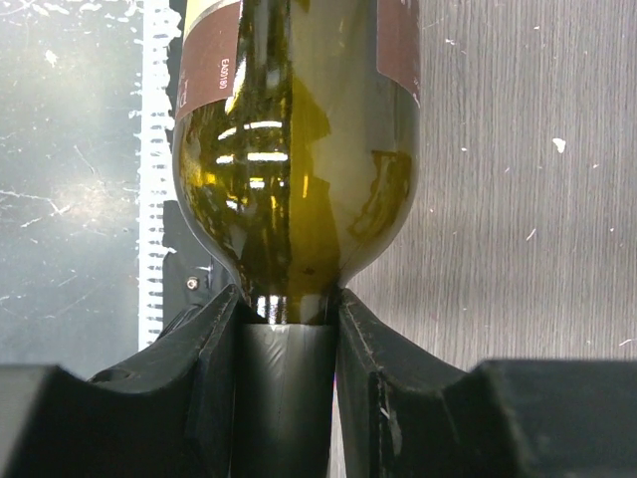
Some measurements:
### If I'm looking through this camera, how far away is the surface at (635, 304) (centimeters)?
Somewhere near 30.1 cm.

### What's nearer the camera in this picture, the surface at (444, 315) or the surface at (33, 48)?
The nearer one is the surface at (444, 315).

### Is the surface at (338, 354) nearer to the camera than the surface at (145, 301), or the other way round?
the surface at (338, 354)

